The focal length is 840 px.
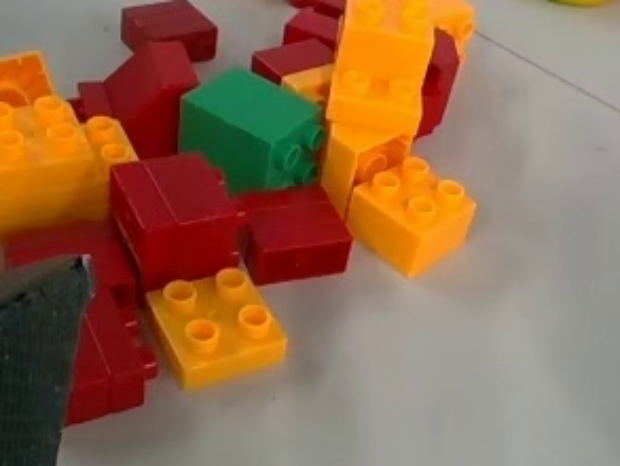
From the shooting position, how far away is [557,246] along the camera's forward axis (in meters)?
0.306

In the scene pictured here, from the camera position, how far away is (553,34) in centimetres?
43.7

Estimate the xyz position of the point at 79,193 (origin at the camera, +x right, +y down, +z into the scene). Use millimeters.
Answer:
(-70, -12, 257)

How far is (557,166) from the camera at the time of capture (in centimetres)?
34.4

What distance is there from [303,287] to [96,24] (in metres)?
0.170

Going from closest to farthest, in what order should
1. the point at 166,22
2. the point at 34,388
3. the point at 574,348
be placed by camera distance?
the point at 34,388 < the point at 574,348 < the point at 166,22

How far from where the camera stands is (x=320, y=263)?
269mm

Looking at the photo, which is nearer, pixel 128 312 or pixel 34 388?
pixel 34 388

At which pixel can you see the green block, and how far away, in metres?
[250,130], 0.270 metres

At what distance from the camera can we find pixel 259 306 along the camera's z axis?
0.799 feet

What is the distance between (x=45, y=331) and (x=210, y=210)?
15.3 centimetres

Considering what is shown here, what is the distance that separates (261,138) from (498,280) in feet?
0.312

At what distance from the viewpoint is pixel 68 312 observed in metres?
0.096

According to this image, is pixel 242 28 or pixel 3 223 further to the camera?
pixel 242 28

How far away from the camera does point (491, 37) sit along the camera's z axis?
42.1 cm

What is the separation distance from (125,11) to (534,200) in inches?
7.15

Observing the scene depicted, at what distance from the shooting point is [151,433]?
0.727 feet

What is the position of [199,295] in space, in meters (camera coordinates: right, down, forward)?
(-0.032, 0.018, 0.245)
